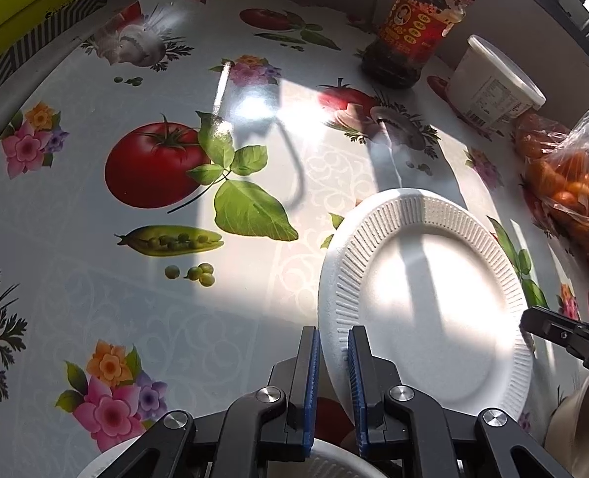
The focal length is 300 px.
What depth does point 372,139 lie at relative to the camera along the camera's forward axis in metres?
0.225

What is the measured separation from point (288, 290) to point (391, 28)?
0.258 m

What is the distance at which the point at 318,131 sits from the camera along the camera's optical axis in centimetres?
21.3

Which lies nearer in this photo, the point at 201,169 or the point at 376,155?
the point at 201,169

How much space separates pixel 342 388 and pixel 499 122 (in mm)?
347

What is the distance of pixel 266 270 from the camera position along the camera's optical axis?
155 mm

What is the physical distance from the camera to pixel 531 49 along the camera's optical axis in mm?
319

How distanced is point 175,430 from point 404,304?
0.130 meters

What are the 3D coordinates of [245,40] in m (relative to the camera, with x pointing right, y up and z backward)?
(-0.055, 0.199, -0.255)

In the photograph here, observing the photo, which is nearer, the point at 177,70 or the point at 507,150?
the point at 177,70

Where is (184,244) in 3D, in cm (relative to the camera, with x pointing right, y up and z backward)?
(-5.7, -0.2, -15.1)

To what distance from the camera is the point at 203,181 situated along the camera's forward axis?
0.169m

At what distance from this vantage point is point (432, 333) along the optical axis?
0.499 ft

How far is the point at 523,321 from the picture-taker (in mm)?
164

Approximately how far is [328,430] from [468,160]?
0.268 m

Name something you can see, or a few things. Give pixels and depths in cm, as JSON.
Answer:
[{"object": "white foam plate", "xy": [431, 303], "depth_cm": 16.1}, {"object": "vegetable-and-flower print cloth", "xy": [159, 164], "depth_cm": 16.7}]

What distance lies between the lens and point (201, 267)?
148mm

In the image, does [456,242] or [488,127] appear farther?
[488,127]
